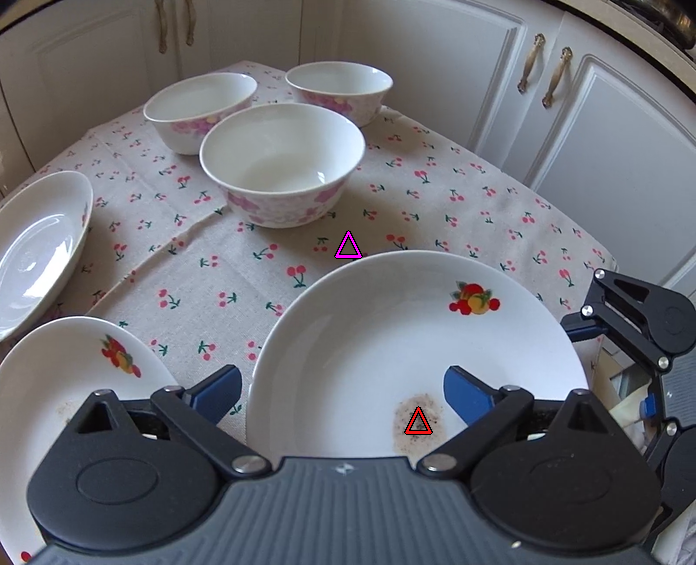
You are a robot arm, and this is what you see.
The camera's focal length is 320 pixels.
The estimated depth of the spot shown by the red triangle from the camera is 155 mm.
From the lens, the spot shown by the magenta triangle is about 220 mm away.
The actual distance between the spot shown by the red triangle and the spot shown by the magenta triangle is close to 123 mm.
